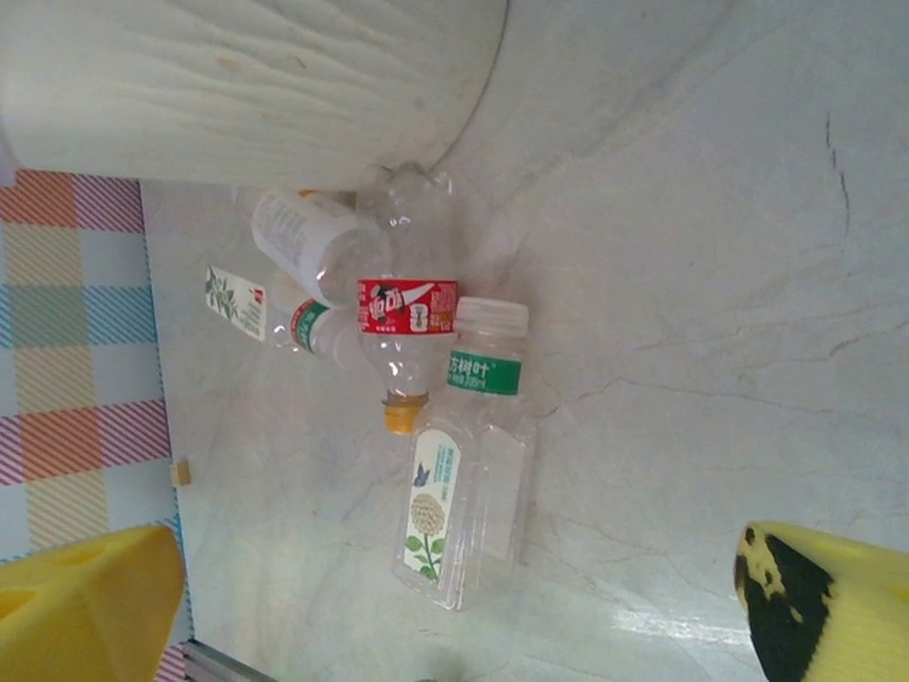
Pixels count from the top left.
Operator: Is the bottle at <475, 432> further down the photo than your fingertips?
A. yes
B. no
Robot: B. no
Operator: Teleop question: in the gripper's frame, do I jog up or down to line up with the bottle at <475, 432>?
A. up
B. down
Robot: B. down
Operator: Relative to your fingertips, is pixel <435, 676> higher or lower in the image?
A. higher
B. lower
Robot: B. lower
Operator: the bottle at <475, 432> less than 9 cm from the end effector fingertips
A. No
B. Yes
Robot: A. No
